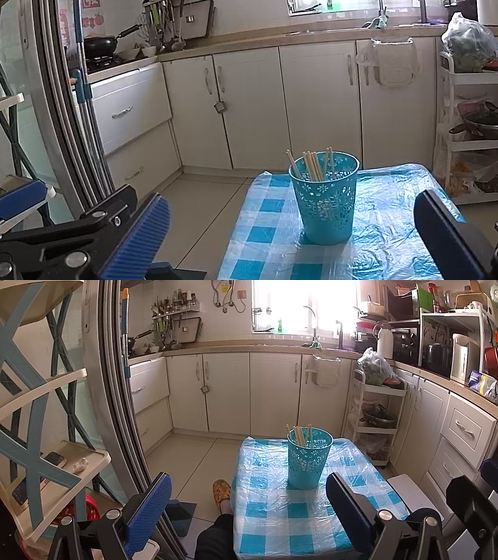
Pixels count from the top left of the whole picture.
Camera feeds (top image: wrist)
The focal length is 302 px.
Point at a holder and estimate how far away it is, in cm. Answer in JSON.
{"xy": [327, 199], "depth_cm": 51.8}
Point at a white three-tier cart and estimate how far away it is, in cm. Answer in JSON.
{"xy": [484, 143], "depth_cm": 103.5}
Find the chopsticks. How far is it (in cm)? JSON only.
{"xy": [315, 165], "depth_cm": 60.7}
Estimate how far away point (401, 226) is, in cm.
57.5
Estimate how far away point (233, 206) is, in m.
1.456
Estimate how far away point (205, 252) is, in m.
1.134
